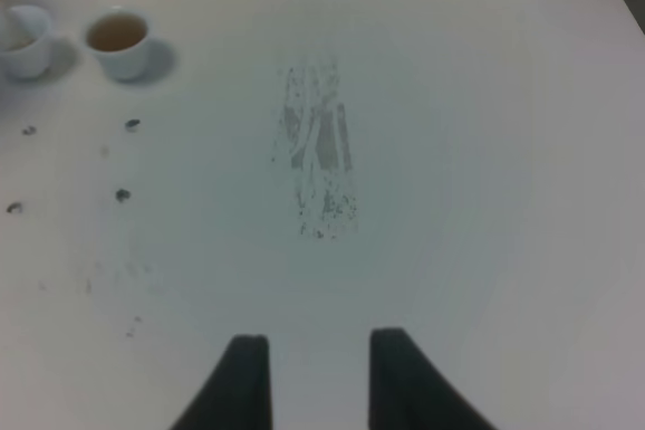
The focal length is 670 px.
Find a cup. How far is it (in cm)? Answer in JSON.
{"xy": [117, 36], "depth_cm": 52.5}
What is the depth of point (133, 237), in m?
0.44
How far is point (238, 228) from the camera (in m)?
0.44
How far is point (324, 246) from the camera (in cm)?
42.3
